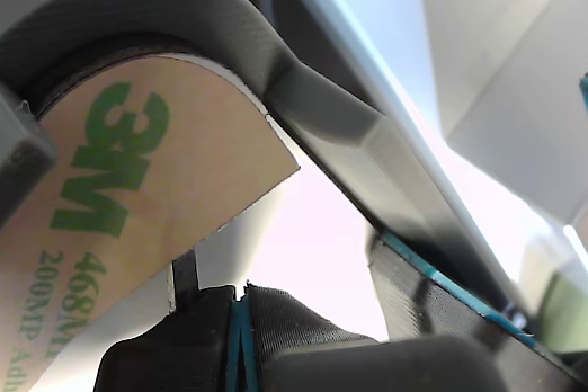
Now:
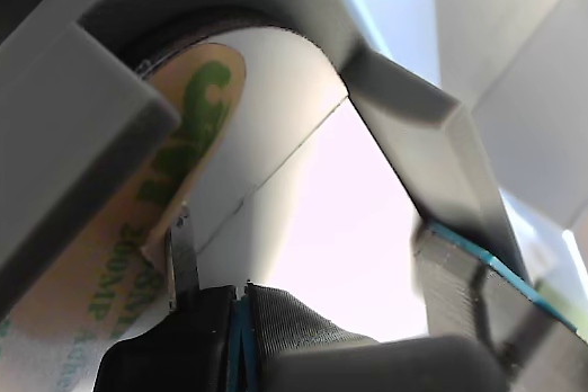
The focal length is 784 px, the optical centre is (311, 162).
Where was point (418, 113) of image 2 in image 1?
[340, 129]
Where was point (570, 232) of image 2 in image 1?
[571, 227]
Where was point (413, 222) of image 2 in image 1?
[367, 231]
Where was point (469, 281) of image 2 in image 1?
[412, 295]
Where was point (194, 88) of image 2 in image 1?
[94, 119]
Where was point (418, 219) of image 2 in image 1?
[371, 228]
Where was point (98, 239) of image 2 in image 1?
[18, 264]
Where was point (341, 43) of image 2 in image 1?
[261, 61]
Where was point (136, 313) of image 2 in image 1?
[69, 332]
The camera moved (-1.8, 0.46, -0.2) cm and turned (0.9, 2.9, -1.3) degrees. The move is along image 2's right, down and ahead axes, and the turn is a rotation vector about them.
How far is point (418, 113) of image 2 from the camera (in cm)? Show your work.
Same point in image 1: (340, 129)
Lens distortion: small
Without the rotation = (340, 129) rotated by (-0.9, -2.9, 1.3) degrees = (301, 142)
Parallax in x = 301 - 418 = -117 px
Pixels from centre = 301 - 311 = -10 px
Depth = (focal length * move right - pixels from centre * move ahead) / parallax = (784 * (-1.8) - (-10) * (-0.2)) / (-117) = (-1411.2 - 2) / (-117) = -1413.2 / (-117) = 12.1 cm
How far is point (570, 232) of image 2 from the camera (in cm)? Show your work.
Same point in image 1: (571, 227)
Lens distortion: too large to triangulate
Depth: about 30.7 cm
